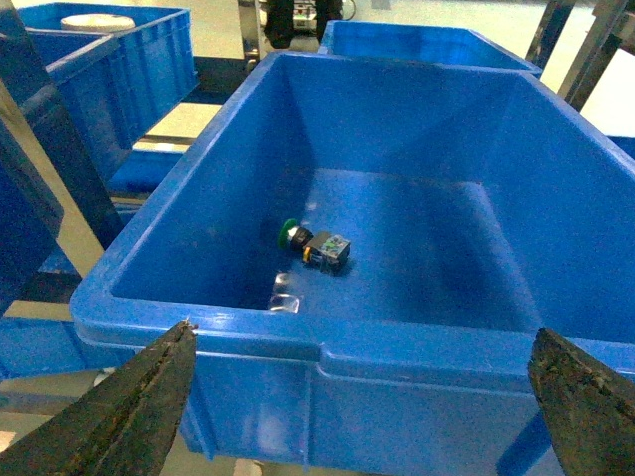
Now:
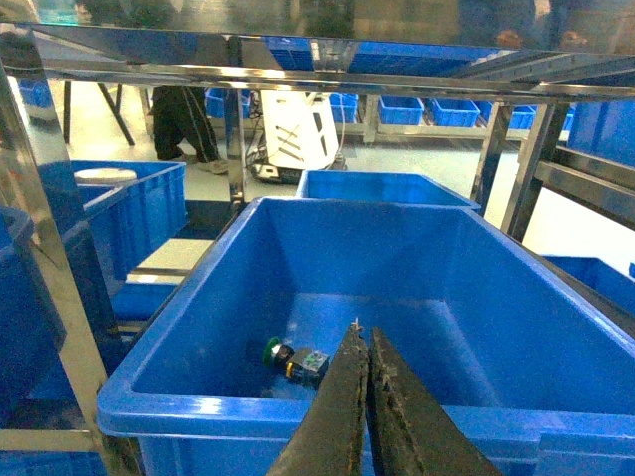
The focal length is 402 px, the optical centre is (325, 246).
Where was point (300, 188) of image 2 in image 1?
[323, 43]
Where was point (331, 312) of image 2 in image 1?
[355, 191]
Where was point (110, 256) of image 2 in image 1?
[110, 121]
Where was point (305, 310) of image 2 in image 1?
[326, 188]
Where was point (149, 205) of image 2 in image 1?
[150, 61]
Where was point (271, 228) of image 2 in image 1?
[288, 92]
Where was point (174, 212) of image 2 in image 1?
[181, 71]
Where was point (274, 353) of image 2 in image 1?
[290, 236]
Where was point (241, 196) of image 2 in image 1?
[256, 53]
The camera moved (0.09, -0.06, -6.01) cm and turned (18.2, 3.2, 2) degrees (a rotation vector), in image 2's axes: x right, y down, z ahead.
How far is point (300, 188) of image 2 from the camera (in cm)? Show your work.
Match in image 1: (323, 43)
Lens distortion: small
Corrected for the turn = (323, 43) rotated by (-18.2, -3.2, -2) degrees = (297, 186)
Parallax in x = 297 - 300 = -3 px, too small to triangulate
Depth by eye: about 87.7 cm
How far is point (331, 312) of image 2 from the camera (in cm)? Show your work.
Match in image 1: (355, 191)
Lens distortion: small
Corrected for the turn = (355, 191) rotated by (-18.2, -3.2, -2) degrees = (333, 319)
Parallax in y = 319 - 312 = 7 px, too small to triangulate
Depth by eye: about 64.4 cm
